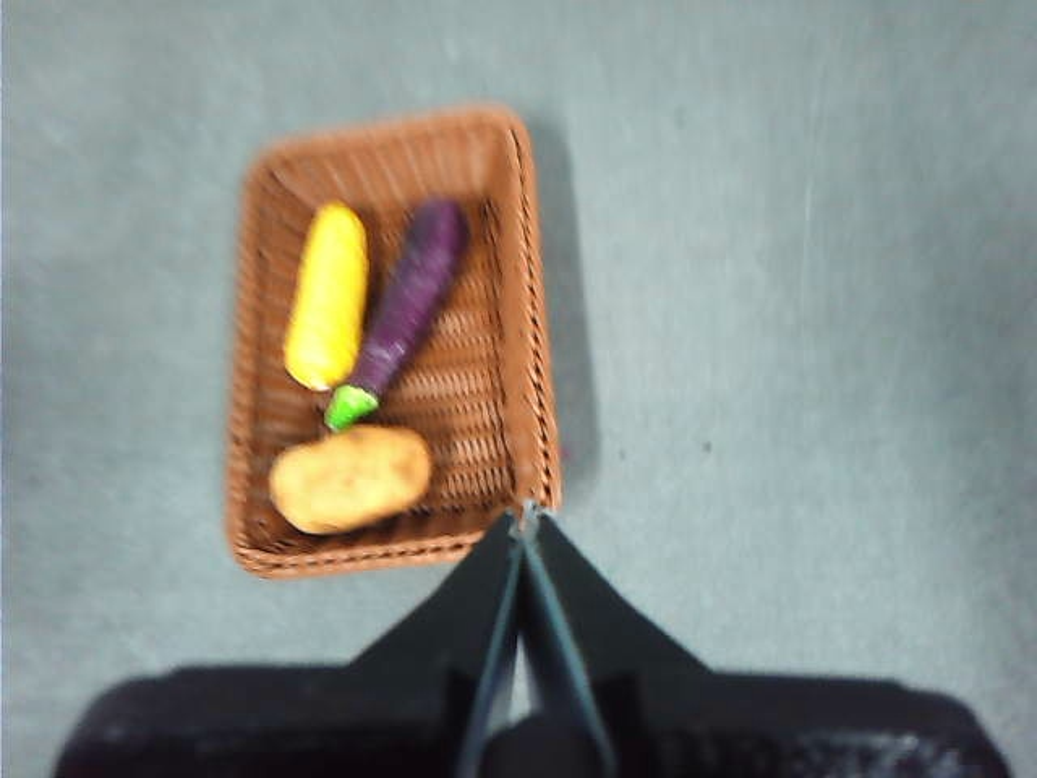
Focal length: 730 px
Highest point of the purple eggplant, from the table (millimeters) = 53
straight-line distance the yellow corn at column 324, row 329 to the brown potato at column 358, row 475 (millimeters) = 103
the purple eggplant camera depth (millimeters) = 479
